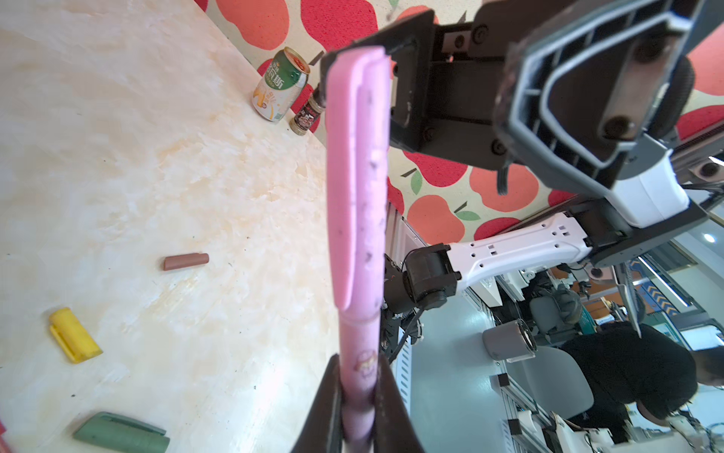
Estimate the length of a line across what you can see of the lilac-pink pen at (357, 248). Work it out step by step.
Physical span ≈ 1.3 cm
Edges: (329, 248), (383, 249)
Span in the image = √((383 − 329)² + (249 − 248)²) = 54 px
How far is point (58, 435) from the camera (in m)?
0.169
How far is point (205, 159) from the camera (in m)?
0.353
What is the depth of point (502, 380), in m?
0.685
